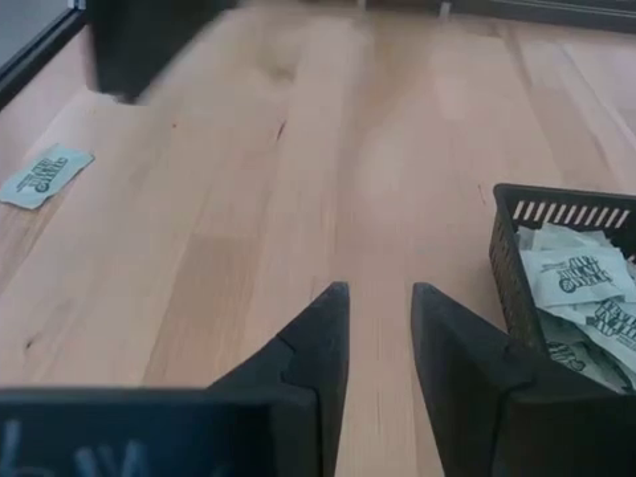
Q1. whats the distance to the packet from the gripper fingers
Measure in cm.
A1. 30.4 centimeters

